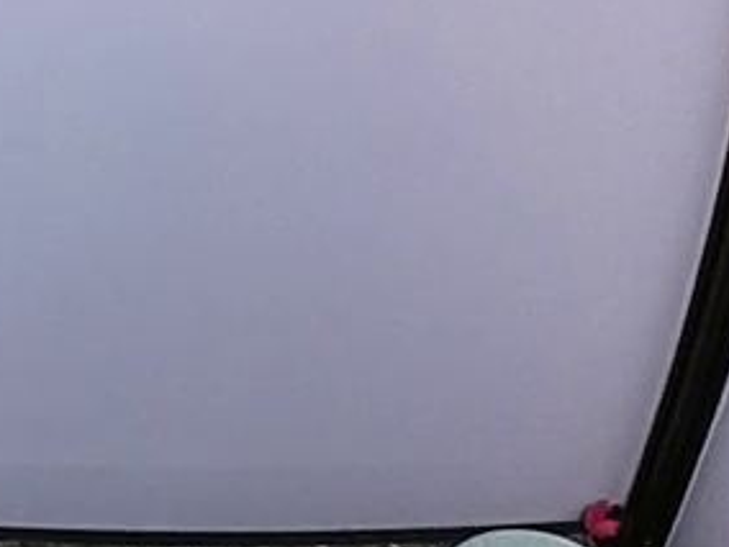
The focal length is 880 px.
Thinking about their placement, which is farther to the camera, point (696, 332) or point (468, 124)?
point (696, 332)

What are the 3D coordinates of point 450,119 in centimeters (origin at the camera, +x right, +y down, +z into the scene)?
(4.9, -8.6, 48.8)

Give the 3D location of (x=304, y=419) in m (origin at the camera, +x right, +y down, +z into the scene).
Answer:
(-0.037, 0.091, 0.540)

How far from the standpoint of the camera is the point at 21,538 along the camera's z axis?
0.496m

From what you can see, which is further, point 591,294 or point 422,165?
point 591,294

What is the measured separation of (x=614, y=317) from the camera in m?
0.563

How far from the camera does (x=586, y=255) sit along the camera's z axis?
21.30 inches

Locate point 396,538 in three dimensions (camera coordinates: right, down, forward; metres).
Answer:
(0.023, 0.170, 0.553)

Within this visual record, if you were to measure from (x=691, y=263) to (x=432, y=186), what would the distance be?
194mm

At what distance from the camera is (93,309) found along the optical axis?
0.483m

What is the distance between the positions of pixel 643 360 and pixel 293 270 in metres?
0.252

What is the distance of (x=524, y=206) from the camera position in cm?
51.9

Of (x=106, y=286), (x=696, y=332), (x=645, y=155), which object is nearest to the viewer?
(x=106, y=286)

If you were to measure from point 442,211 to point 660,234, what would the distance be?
0.151m

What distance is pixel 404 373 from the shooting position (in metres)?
0.543

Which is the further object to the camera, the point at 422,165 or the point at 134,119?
the point at 422,165

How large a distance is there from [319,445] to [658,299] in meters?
0.243

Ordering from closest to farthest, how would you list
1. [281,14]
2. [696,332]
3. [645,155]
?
[281,14] → [645,155] → [696,332]

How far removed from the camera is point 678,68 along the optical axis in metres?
0.507

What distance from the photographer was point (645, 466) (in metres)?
0.611

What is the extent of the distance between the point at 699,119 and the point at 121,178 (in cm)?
35.0

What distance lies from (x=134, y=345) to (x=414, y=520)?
0.230m

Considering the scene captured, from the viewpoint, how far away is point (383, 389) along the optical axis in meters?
0.544
